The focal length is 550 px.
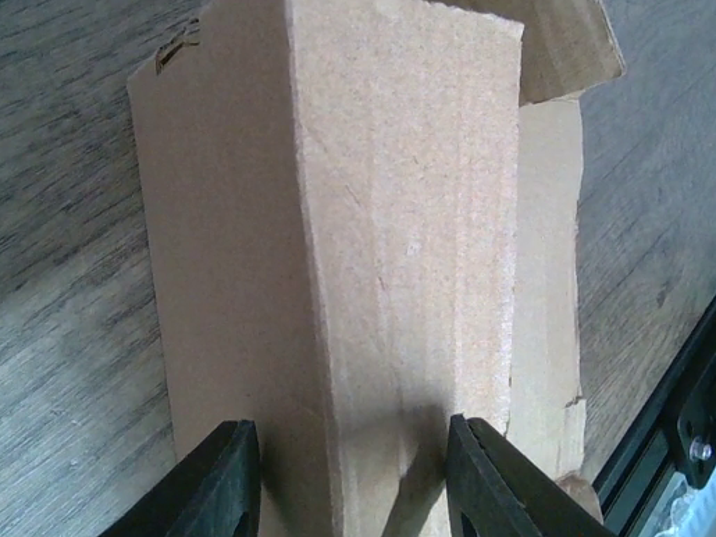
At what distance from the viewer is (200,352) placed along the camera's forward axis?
0.382 feet

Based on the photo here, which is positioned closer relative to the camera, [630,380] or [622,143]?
[622,143]

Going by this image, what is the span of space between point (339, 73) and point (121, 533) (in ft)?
0.194

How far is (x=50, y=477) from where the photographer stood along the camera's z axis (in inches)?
5.44

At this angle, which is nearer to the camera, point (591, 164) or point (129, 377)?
point (129, 377)

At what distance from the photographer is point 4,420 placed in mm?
131

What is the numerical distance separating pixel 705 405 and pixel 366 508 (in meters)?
0.334

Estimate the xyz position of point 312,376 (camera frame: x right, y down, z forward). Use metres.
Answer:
(-0.006, 0.015, 0.076)

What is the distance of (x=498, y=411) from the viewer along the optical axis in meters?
0.099

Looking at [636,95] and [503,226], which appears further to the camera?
[636,95]

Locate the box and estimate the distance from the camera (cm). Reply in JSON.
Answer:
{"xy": [401, 192], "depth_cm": 7.9}

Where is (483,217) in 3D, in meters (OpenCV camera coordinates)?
(0.021, -0.009, 0.091)

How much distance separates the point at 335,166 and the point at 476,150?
28mm

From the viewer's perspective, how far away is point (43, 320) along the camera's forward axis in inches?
5.26

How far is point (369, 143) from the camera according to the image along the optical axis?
0.074 m

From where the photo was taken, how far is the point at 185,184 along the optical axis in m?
0.106

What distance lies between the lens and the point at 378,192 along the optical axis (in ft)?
0.250

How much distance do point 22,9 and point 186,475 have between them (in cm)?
11.7
